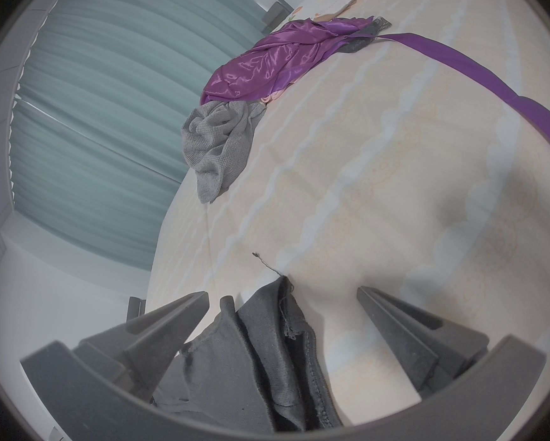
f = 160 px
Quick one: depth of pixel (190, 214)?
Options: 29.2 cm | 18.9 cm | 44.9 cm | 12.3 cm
44.9 cm
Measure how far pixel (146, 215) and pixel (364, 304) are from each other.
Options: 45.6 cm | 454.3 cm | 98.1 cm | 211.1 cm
211.1 cm
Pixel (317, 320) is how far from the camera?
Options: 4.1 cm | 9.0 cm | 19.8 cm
9.0 cm
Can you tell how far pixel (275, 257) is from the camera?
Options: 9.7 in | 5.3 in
5.3 in
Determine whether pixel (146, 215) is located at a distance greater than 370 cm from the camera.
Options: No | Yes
No
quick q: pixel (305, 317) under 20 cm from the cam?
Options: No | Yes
Yes
